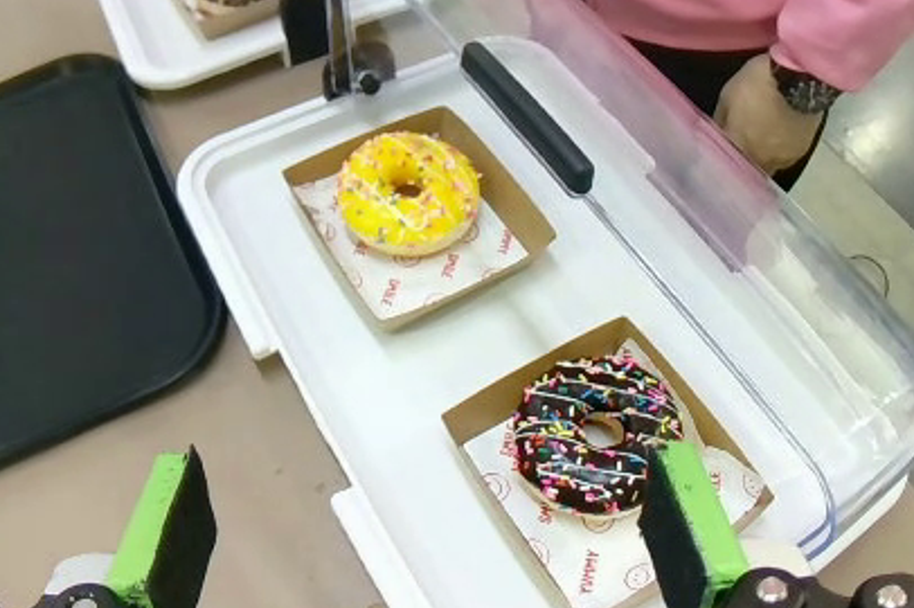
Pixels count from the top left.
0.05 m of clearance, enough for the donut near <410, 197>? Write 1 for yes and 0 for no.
0

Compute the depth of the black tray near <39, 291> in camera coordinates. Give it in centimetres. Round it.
I'd say 51 cm.

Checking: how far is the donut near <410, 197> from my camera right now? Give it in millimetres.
That's 542 mm.

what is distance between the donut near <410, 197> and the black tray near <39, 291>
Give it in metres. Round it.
0.27 m

